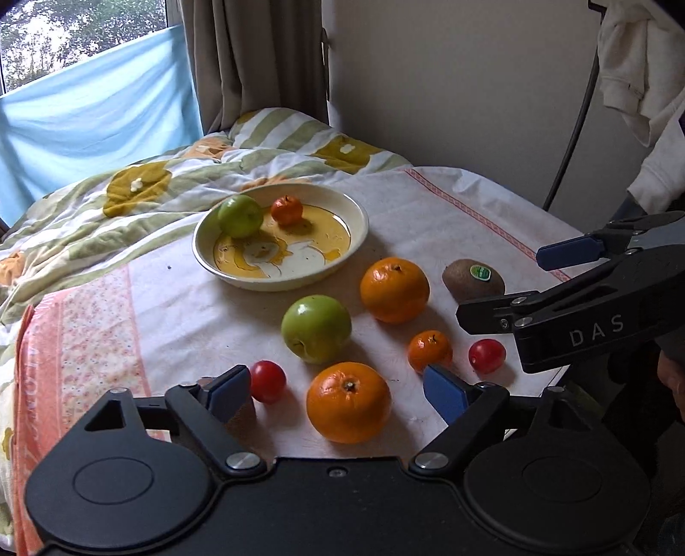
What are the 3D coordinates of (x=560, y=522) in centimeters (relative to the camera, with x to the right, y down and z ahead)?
(3.9, 4.0, 3.5)

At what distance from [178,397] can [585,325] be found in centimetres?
13.6

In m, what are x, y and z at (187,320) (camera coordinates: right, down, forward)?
(-0.152, 0.023, 0.296)

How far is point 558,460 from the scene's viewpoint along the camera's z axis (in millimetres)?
52

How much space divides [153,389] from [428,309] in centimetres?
27.0

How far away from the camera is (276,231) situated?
386 mm

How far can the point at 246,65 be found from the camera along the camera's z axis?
0.99 m

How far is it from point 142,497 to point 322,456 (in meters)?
0.19

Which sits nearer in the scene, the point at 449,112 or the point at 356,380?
the point at 356,380

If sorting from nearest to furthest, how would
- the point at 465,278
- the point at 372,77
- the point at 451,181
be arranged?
the point at 465,278 → the point at 451,181 → the point at 372,77

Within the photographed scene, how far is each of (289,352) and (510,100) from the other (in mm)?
919

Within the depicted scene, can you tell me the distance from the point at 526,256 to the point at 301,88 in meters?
1.40

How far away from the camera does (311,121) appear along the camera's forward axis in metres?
1.08

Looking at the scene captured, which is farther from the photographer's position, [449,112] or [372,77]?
[372,77]

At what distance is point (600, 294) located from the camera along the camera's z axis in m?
0.09

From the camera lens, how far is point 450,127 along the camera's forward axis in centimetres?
92.3

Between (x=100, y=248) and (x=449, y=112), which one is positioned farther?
(x=449, y=112)

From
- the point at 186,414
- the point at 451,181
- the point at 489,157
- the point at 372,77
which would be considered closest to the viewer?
the point at 186,414

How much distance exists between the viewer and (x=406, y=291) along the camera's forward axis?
0.879ft

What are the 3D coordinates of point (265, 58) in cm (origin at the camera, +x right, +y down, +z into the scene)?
(-30.4, -100.0, 104.1)

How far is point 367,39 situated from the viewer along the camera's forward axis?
97.6cm

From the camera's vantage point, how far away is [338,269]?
1.128 feet

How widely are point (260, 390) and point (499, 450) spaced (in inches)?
7.55
